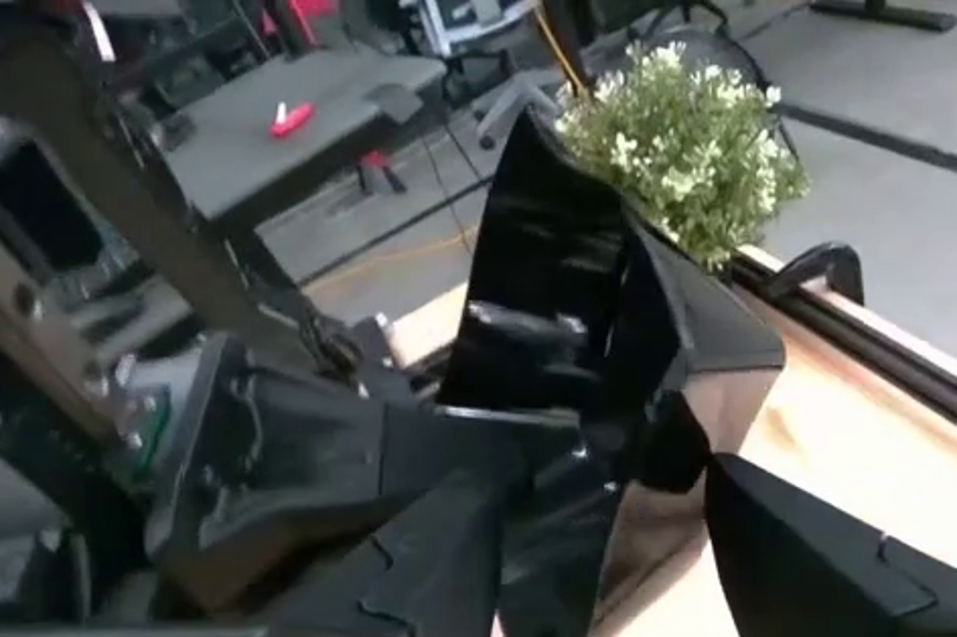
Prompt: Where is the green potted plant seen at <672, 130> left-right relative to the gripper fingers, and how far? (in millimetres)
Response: 69 millimetres right

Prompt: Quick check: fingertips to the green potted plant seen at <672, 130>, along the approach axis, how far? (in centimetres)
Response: 38.1 centimetres

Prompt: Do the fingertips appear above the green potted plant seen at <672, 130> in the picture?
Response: no

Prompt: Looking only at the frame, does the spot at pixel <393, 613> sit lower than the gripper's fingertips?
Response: yes

